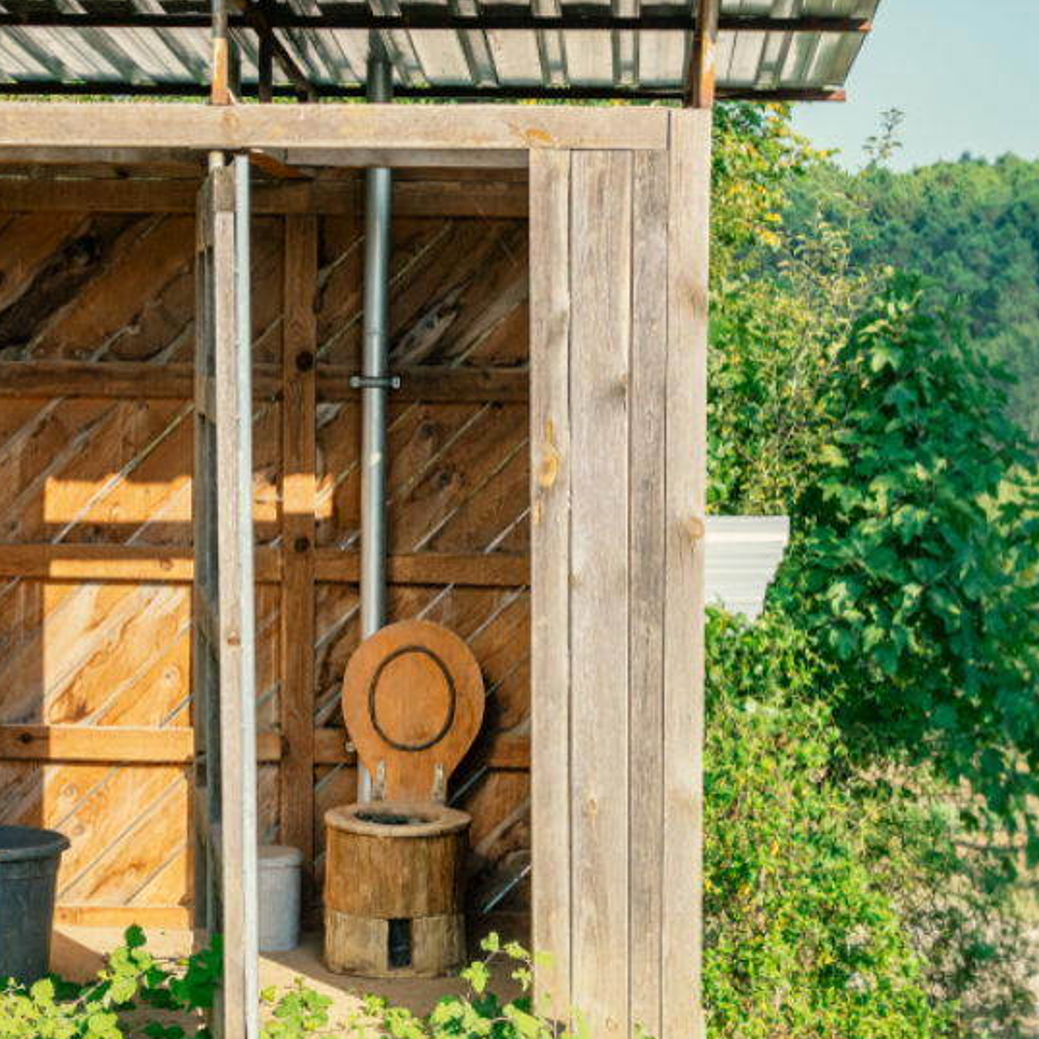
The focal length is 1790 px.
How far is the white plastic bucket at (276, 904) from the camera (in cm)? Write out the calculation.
Opposite edges: (279, 844), (279, 951)
Actual span ≈ 35.8 cm
Span in pixels = 951 - 844 = 107 px
Distance = focal length · actual span / span in pixels = 1790 · 35.8 / 107 = 598.9 cm
